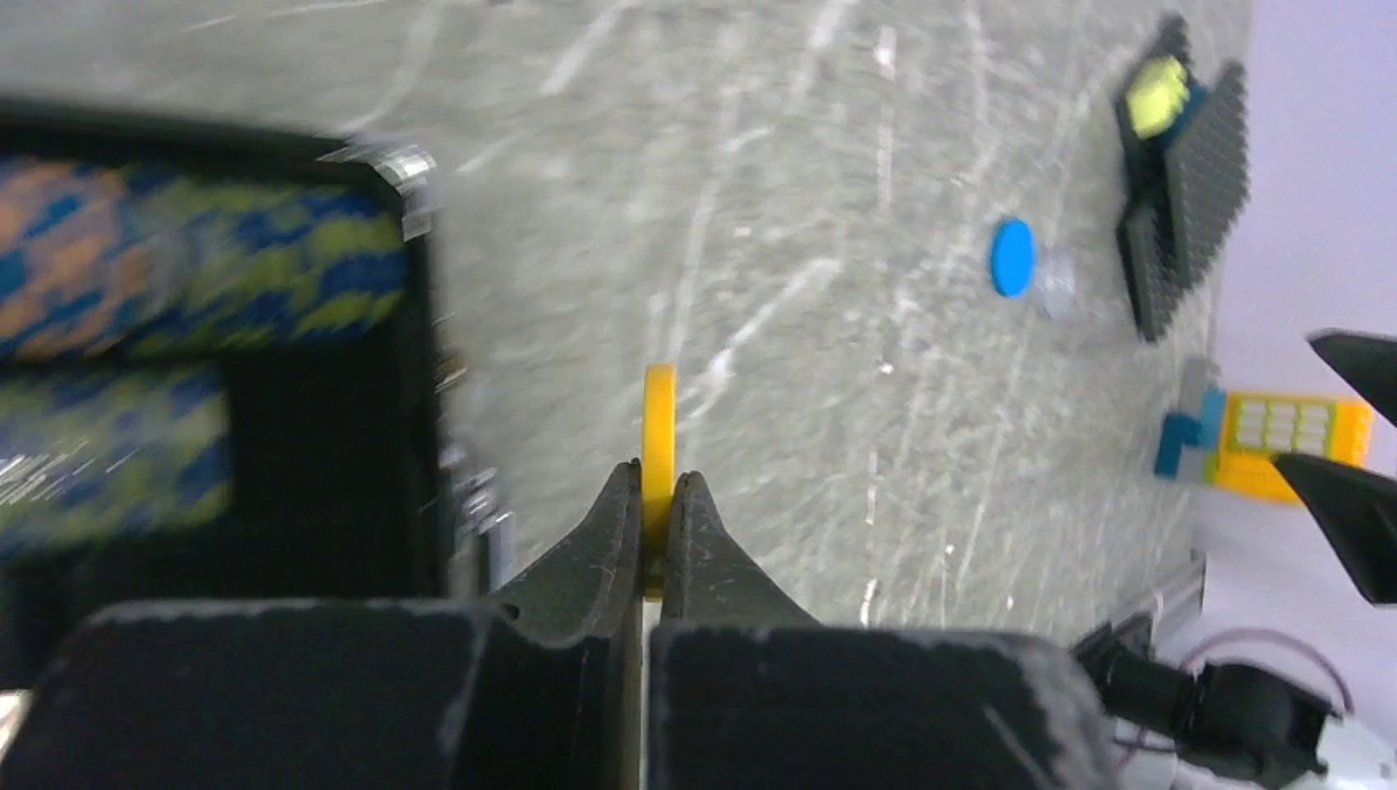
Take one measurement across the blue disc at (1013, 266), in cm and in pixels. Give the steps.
Real size ≈ 5.1 cm
Edge pixels: (1013, 216), (1013, 297)
Size in the image = 297 − 216 = 81 px
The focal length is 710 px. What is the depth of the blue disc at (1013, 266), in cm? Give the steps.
Depth = focal length × real size ÷ size in the image = 710 × 5.1 ÷ 81 = 44.7 cm
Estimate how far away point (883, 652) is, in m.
0.033
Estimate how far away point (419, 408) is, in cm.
19.4
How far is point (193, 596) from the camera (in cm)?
19.0
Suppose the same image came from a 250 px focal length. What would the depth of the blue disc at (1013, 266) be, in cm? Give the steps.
Depth = focal length × real size ÷ size in the image = 250 × 5.1 ÷ 81 = 15.7 cm
